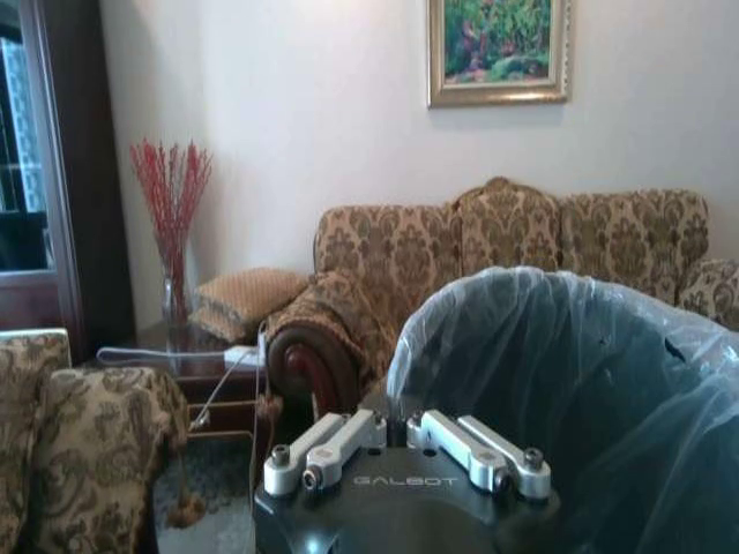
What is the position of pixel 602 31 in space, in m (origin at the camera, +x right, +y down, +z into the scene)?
(1.310, -1.056, 2.119)

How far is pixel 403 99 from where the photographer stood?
7.061 ft

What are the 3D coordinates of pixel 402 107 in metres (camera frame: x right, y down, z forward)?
(0.171, -0.738, 2.156)

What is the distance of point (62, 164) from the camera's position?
177.8 cm

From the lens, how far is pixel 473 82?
7.002ft

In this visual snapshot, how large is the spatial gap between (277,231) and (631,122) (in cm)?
211.9

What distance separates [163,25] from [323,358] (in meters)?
1.808

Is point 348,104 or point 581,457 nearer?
point 581,457

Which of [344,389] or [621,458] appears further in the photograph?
[344,389]

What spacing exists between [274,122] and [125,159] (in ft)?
2.919

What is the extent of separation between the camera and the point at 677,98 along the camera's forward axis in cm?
214.8

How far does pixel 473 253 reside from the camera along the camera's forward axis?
1.934 m

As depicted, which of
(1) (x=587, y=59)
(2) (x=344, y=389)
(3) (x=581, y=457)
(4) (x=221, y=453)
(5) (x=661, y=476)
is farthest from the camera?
(1) (x=587, y=59)

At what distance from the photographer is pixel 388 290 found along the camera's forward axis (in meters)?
1.897

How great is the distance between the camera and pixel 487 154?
217.9 centimetres

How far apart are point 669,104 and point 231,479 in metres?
2.818

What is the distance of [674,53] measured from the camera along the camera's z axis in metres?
2.128

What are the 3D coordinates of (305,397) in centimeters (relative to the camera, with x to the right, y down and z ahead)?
(-24.8, 32.9, 138.1)

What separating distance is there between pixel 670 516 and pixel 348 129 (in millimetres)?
2097

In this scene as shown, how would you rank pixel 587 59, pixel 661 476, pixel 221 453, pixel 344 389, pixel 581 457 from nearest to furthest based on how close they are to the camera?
pixel 661 476 → pixel 581 457 → pixel 344 389 → pixel 221 453 → pixel 587 59

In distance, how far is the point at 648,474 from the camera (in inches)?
10.01

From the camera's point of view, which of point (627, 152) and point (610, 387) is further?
point (627, 152)

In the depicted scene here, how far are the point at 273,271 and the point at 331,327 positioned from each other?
2.254 feet
